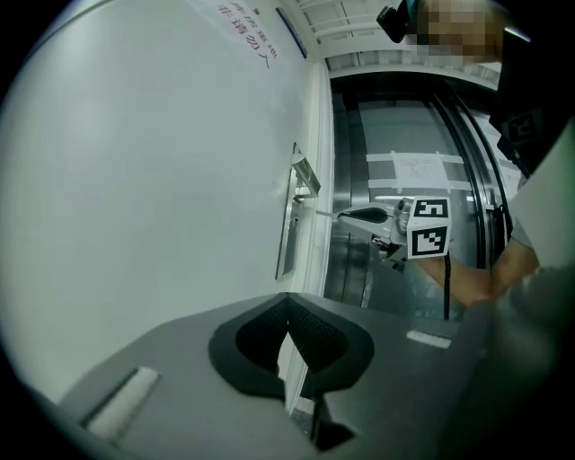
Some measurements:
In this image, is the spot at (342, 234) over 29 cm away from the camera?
Yes.
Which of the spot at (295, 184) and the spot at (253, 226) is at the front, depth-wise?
The spot at (253, 226).
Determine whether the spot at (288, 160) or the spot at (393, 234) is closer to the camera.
The spot at (393, 234).
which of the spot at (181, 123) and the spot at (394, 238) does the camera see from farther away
The spot at (394, 238).
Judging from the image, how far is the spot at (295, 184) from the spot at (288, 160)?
6.0 cm.
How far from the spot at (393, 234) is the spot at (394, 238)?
0.9 cm.
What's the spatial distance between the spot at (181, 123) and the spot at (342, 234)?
61.8 cm.
